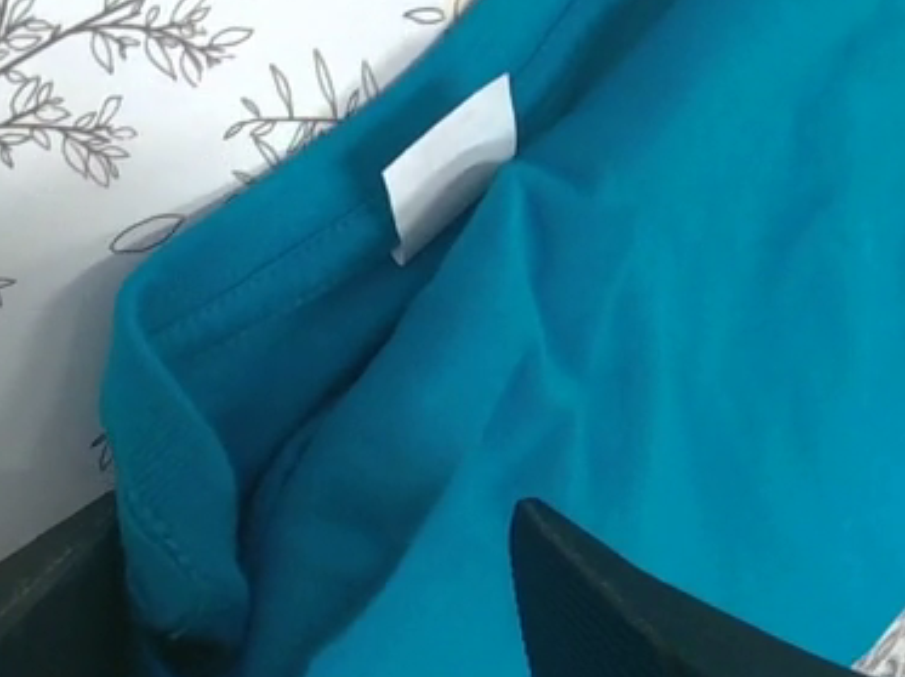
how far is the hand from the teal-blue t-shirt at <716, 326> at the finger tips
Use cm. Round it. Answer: 10 cm
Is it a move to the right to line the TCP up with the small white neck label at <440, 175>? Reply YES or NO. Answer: YES
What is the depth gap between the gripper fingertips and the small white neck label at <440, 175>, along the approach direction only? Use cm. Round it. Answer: 4 cm
